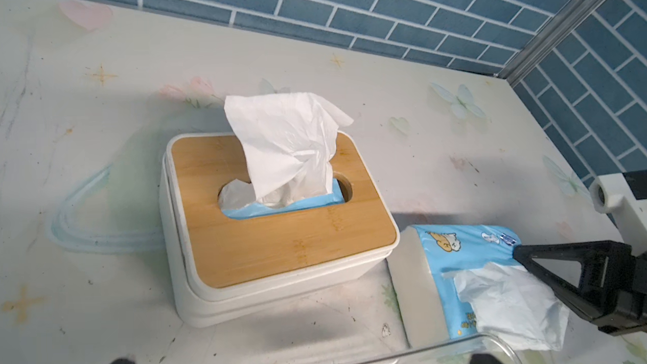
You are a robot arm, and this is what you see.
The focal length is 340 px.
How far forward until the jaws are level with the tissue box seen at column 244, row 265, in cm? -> 11 centimeters
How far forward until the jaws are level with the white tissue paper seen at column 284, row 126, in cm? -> 14 centimeters
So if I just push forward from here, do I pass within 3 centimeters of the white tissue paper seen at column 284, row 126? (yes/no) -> Yes
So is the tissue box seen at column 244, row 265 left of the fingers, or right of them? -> Left
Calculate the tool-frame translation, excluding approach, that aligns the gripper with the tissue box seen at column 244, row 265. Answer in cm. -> Left: 4 centimeters, down: 7 centimeters
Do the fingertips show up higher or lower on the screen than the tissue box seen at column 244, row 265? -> Lower
